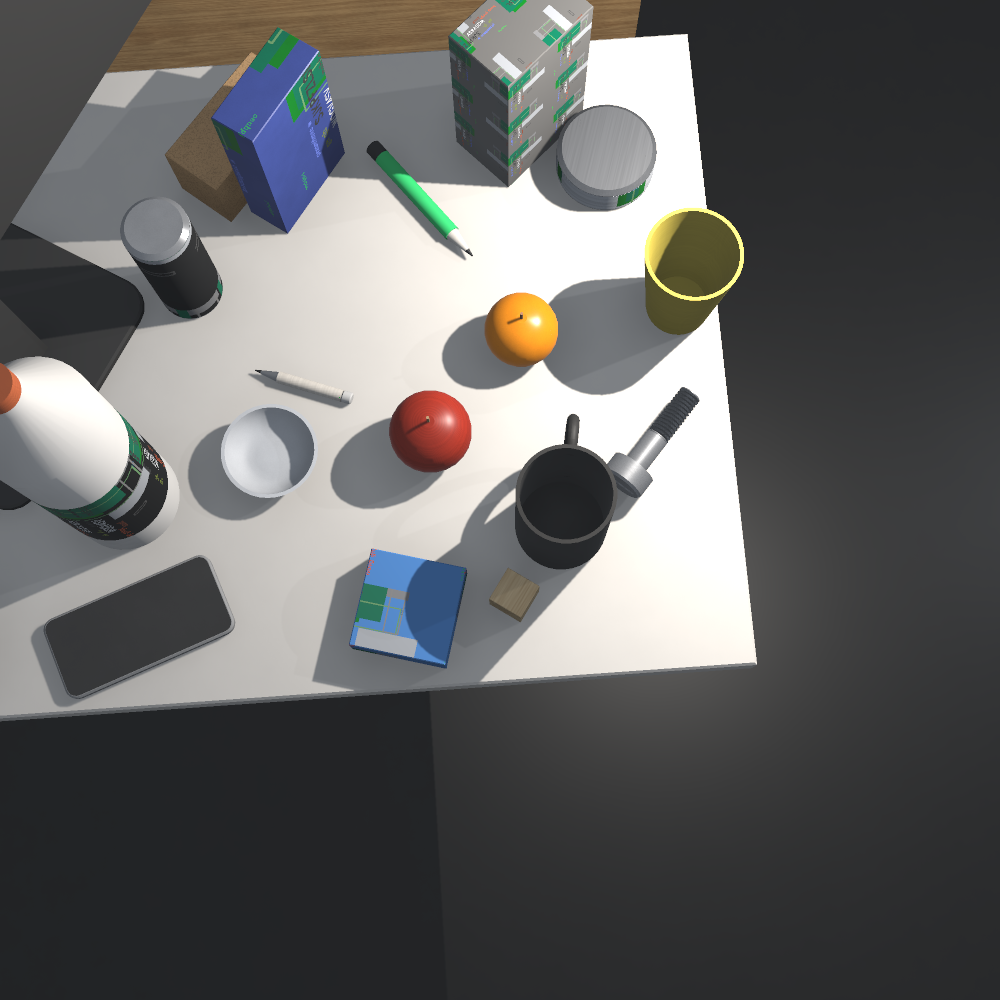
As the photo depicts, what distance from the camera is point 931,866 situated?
75.17 inches

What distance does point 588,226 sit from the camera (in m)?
1.191

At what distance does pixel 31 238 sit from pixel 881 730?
1333 millimetres

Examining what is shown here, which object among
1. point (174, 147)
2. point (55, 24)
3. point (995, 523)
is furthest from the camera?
point (995, 523)

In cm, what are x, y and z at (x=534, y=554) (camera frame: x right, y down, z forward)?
(2.7, 4.3, 109.9)

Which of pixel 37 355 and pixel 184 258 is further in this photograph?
pixel 37 355

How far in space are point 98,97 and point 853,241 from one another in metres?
1.265

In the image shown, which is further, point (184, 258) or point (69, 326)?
point (69, 326)

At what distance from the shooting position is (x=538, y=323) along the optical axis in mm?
1115

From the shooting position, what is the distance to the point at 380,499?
3.738 feet

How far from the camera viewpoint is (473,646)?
1112 millimetres

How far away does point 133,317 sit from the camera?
45.88 inches

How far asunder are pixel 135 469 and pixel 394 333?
0.268m

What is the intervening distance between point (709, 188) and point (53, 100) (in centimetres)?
128.9

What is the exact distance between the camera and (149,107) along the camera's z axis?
3.999 ft

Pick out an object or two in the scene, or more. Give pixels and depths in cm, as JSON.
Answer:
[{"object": "block", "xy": [514, 594], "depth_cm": 109.2}]

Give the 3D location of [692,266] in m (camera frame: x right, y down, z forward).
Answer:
(0.161, -0.195, 1.155)

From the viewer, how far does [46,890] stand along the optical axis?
191.0cm
